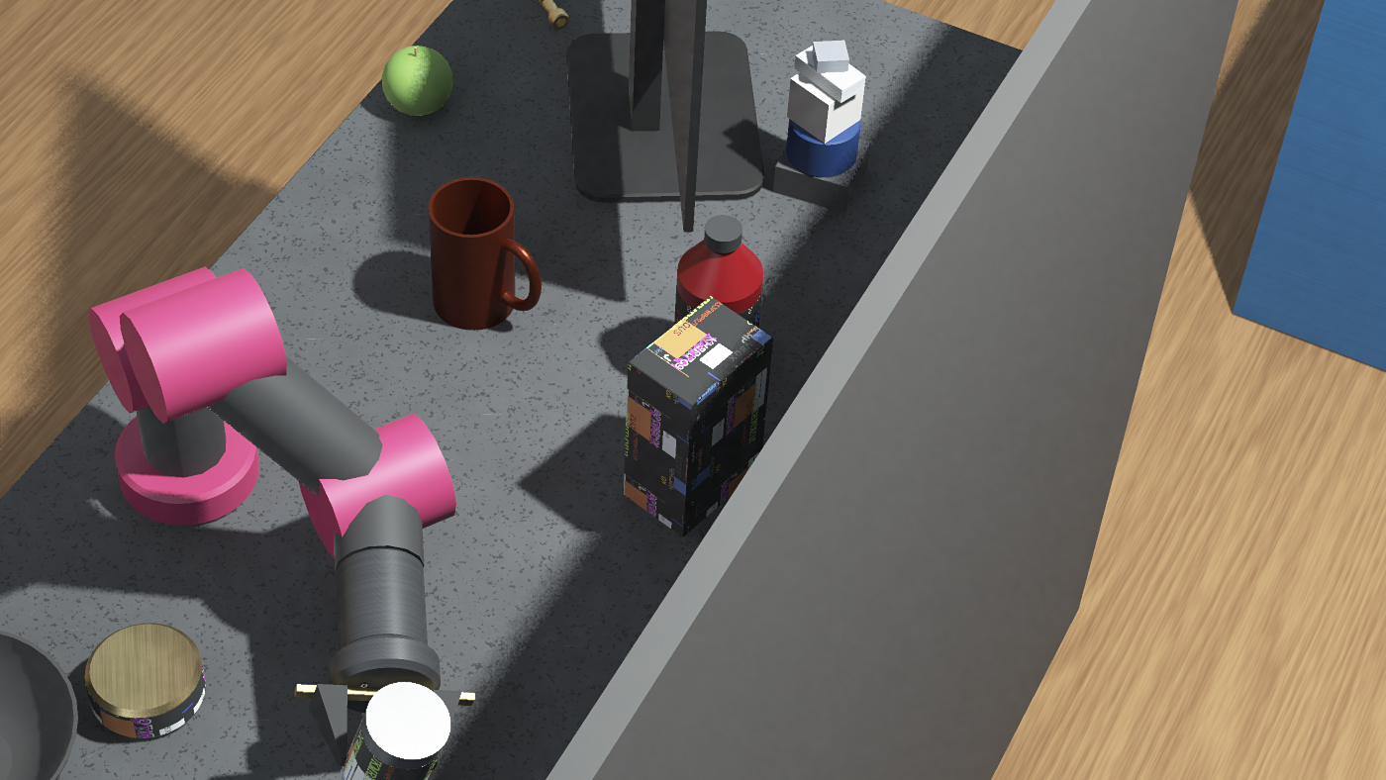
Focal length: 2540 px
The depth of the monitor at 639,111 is 2.29 metres.
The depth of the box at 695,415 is 1.91 metres.
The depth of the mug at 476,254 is 2.09 metres.
